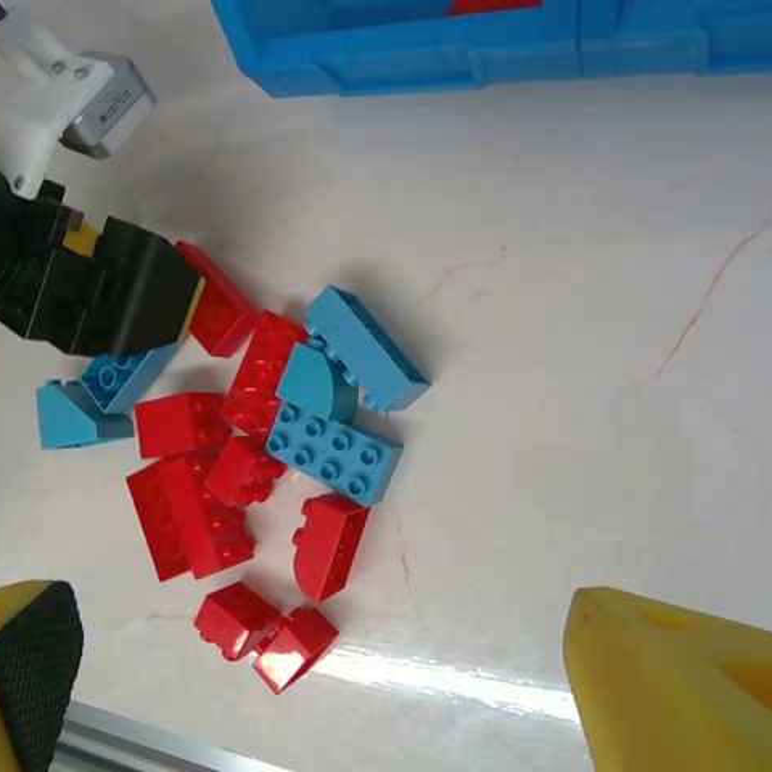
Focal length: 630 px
Prompt: What's the actual width across the small light-blue curved plastic brick at [316, 386]? A rough figure will do.
Response: 0.03 m

Prompt: Roughly how long would you say the small light-blue curved plastic brick at [316, 386] is? A rough figure will do.
Response: 0.04 m

Prompt: Which is nearest the camera out of the light blue brick at [73, 422] and the small light-blue curved plastic brick at [316, 386]?
Response: the small light-blue curved plastic brick

